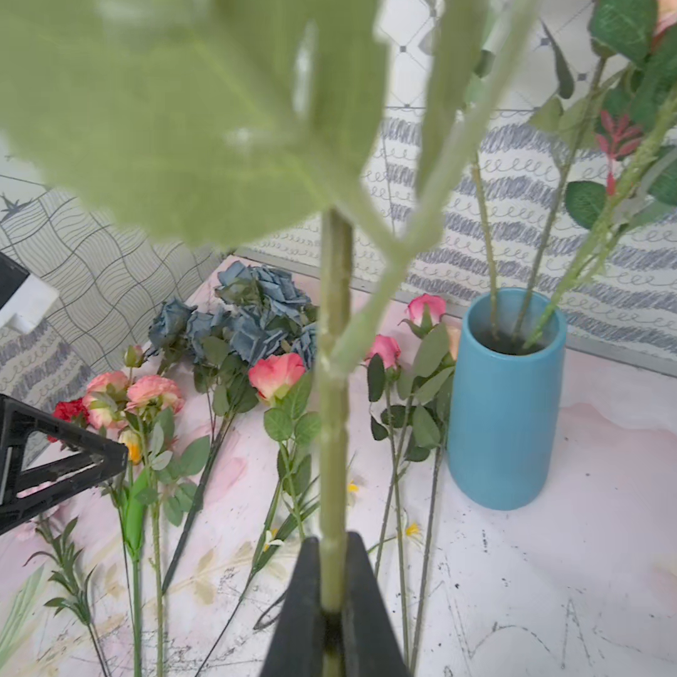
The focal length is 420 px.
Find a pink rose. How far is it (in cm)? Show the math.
Location: (152, 388)
Edges: (129, 391), (181, 394)
Size in pixels = √((181 - 129)² + (394 - 391)²) = 52 px
Actual size ≈ 6.7 cm
Distance = focal length × actual size / size in pixels = 420 × 6.7 / 52 = 54.1 cm
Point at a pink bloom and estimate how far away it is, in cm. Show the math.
Location: (274, 375)
Edges: (256, 389), (301, 358)
Size in pixels = √((301 - 256)² + (389 - 358)²) = 55 px
Actual size ≈ 6.9 cm
Distance = focal length × actual size / size in pixels = 420 × 6.9 / 55 = 52.7 cm
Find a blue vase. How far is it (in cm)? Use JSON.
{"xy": [508, 388], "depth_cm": 30.4}
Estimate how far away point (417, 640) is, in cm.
37.2
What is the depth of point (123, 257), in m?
0.71
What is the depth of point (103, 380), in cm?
57.6
